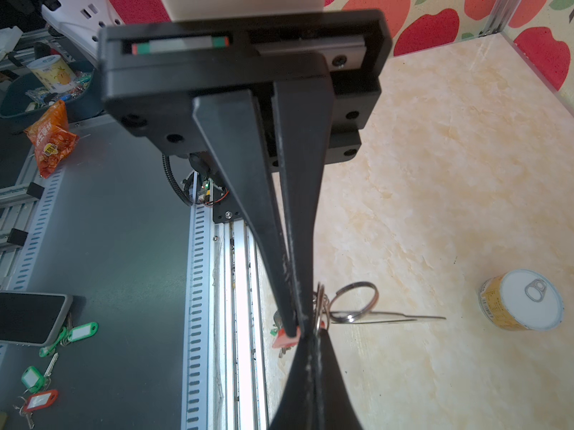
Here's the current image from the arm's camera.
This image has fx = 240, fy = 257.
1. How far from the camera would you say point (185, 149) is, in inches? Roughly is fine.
Approximately 4in.
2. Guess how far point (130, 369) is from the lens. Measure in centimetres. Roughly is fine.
44cm, roughly.
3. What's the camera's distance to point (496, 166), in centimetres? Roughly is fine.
Maybe 43cm.
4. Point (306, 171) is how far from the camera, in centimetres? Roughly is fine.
Point (306, 171) sits about 8cm away.
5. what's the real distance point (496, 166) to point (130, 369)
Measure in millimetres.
I get 750mm.
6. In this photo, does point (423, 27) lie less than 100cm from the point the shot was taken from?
yes
